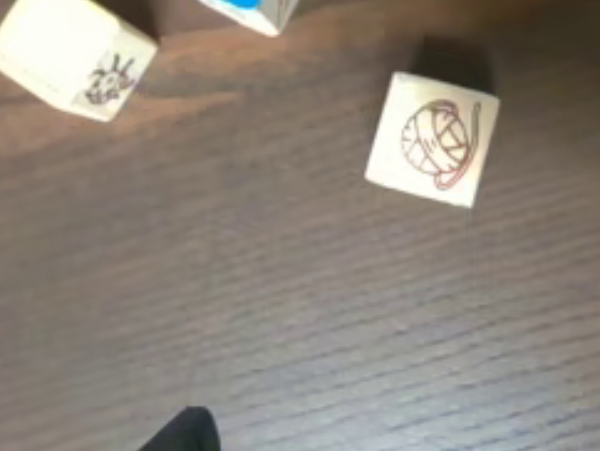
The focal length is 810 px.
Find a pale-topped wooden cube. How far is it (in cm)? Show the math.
Position in the image: (68, 50)
Endpoints: (40, 98), (98, 8)
Size in the image = sqrt((98 - 40)^2 + (98 - 8)^2) = 107 px
True size: about 3.0 cm
Depth = focal length * true size / size in the image = 810 * 3.0 / 107 = 22.7 cm
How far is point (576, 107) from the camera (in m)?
0.246
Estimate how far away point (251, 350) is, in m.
0.246
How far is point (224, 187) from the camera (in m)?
0.251
